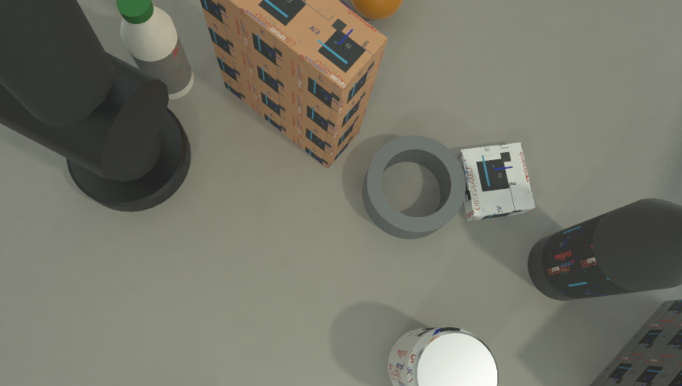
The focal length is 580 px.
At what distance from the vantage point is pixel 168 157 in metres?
0.623

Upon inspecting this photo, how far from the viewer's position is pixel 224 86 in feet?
2.243

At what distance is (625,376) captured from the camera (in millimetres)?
588

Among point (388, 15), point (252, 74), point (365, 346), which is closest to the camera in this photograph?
point (252, 74)

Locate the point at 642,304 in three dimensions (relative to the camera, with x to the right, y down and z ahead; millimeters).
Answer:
(343, 127, 659)

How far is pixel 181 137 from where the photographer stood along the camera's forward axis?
0.629m

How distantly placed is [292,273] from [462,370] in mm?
222

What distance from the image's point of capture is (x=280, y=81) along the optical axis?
1.752 ft

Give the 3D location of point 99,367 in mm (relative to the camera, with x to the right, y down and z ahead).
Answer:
(-251, 181, 600)

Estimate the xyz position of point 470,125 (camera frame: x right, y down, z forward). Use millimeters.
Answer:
(155, -82, 695)

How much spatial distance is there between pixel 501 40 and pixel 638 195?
0.251 metres

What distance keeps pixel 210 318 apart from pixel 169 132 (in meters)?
0.207

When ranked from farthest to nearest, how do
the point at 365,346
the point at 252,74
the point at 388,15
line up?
the point at 388,15 → the point at 365,346 → the point at 252,74

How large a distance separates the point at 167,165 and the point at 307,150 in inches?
6.10

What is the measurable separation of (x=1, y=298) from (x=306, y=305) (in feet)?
1.053

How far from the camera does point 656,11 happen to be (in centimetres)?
75.2

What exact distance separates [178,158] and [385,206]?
0.229 m

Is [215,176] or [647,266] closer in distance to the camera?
[647,266]

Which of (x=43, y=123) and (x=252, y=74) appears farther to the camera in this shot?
(x=252, y=74)

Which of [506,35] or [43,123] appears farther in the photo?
[506,35]

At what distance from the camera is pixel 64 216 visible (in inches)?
24.96

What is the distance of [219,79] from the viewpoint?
0.685 m

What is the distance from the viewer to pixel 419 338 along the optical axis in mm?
523
